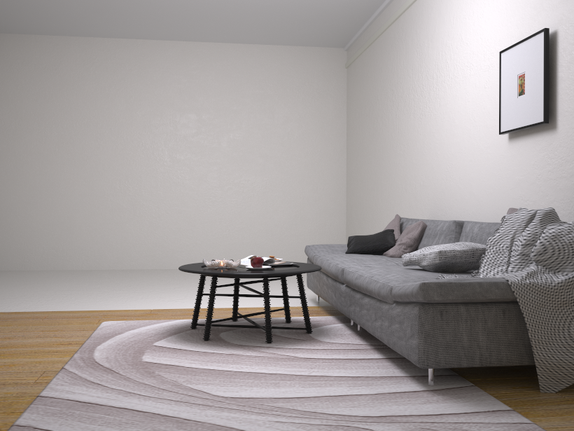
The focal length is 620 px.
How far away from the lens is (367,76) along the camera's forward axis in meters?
7.93

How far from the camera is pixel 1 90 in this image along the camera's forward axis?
332 inches

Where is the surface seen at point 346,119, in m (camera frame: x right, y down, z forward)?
(0.88, -1.41, 9.07)

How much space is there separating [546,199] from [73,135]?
6.63 meters

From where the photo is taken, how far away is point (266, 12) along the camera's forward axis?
24.5 ft

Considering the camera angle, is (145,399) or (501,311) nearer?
(145,399)

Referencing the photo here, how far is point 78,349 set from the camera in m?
3.63

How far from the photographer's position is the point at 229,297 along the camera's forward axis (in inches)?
232

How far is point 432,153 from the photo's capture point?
225 inches

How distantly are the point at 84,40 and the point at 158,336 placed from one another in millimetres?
5953

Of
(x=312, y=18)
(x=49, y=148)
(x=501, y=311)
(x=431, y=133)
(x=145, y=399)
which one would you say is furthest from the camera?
(x=49, y=148)

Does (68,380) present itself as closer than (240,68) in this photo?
Yes

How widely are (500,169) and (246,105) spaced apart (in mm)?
5090

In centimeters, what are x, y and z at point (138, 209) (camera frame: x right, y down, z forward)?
(-207, -8, 869)

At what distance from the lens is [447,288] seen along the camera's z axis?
108 inches

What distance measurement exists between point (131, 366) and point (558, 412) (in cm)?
201

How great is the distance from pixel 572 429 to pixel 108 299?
436 cm

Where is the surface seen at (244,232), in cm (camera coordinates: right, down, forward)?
(-61, 24, 889)

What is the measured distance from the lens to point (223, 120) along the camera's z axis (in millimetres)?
8836

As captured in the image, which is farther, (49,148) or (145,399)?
(49,148)

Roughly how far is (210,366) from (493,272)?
1544 millimetres

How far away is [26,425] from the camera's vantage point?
7.60ft

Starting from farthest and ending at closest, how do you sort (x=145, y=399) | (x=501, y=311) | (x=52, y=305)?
(x=52, y=305) > (x=501, y=311) > (x=145, y=399)
